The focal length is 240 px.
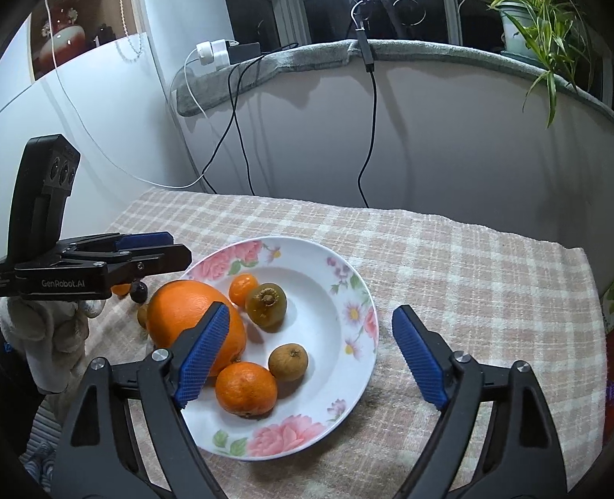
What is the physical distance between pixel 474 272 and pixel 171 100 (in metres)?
0.676

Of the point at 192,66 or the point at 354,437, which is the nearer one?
the point at 354,437

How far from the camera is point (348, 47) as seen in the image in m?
0.242

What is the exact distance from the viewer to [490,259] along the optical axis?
188 mm

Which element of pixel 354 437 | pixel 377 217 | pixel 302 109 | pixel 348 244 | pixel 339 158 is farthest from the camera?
pixel 339 158

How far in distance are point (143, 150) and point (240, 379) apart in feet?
1.843

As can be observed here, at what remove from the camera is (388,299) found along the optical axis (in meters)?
0.187

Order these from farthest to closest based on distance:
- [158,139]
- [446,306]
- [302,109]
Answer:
1. [158,139]
2. [302,109]
3. [446,306]

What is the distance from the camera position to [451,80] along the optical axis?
222 millimetres

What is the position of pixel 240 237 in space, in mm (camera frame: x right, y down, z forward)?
(-79, -15, 277)

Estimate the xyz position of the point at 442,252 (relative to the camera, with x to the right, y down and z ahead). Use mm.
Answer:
(132, 4, 207)

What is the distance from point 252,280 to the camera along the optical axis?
19.4cm

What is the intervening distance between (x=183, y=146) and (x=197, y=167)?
0.073m

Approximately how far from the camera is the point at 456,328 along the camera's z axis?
15.4cm

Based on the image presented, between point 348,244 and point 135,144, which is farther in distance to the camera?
point 135,144

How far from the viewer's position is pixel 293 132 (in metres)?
0.402

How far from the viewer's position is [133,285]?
0.735 feet

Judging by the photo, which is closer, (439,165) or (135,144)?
(439,165)

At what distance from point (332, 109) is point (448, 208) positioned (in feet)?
0.865

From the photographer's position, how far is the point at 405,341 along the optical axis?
0.097 m

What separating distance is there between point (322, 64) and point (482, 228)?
12.37 inches

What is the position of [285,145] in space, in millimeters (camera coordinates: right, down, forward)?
(-41, -200, 430)

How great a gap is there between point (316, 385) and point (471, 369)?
0.100 m
